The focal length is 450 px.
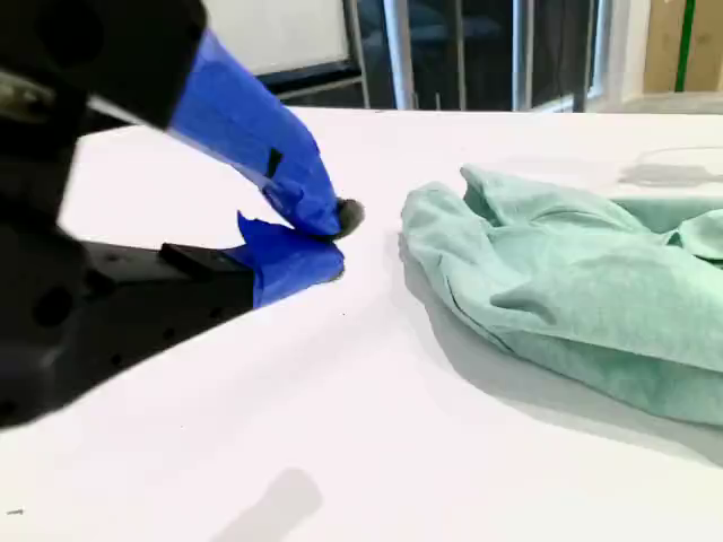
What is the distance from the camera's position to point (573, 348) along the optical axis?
13.7cm

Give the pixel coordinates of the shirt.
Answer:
[565,294]
